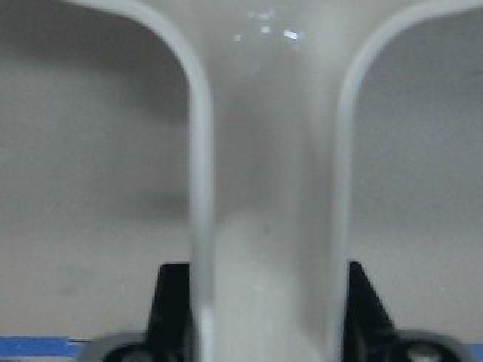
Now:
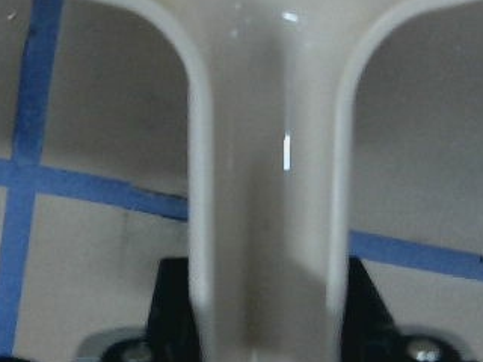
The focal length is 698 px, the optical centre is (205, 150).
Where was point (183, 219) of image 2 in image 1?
out of view
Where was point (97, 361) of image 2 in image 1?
on the gripper
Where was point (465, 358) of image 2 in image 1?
on the gripper
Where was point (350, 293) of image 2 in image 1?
on the gripper
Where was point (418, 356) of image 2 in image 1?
on the gripper
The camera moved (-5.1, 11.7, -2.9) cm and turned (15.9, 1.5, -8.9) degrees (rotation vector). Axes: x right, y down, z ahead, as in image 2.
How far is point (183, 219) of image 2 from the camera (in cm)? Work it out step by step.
Same point in image 1: out of view, so can't triangulate
Depth by eye ≈ 24.3 cm
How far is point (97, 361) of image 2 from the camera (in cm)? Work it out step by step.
Same point in image 1: it moves with the camera, so can't triangulate
Depth by eye ≈ 10.7 cm
